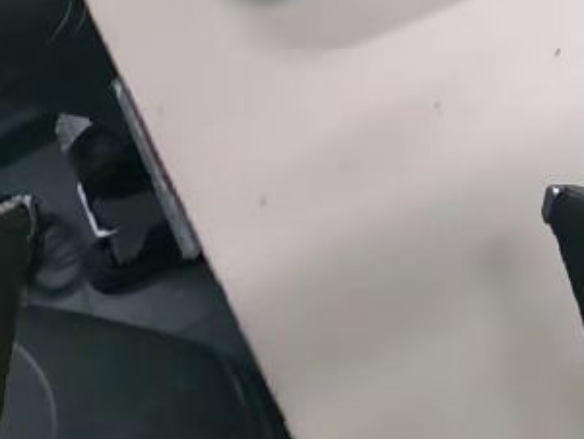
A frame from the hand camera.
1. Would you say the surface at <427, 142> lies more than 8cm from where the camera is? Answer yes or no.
Yes.
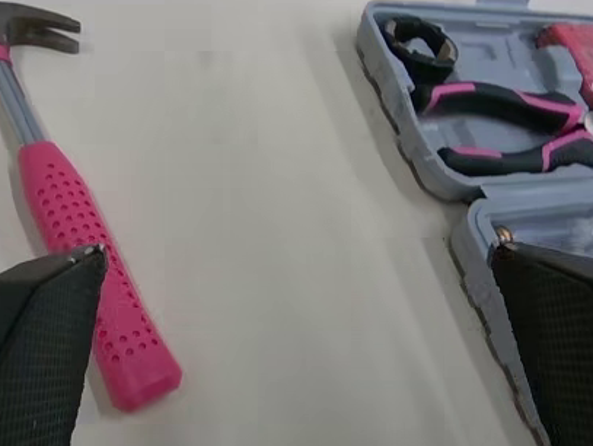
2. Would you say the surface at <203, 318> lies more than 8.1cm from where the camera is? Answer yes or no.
Yes.
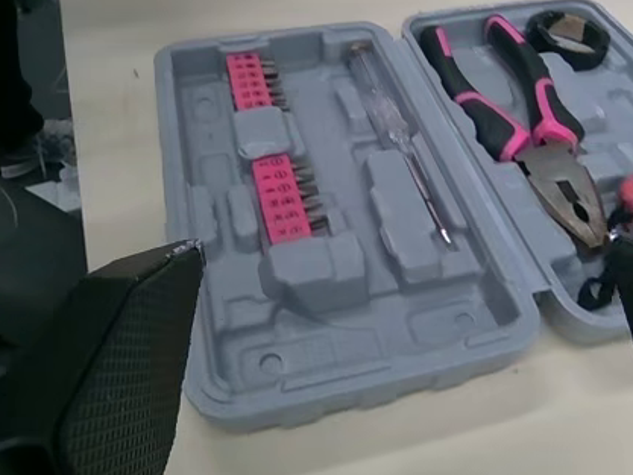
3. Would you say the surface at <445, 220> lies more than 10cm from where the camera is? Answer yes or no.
Yes.
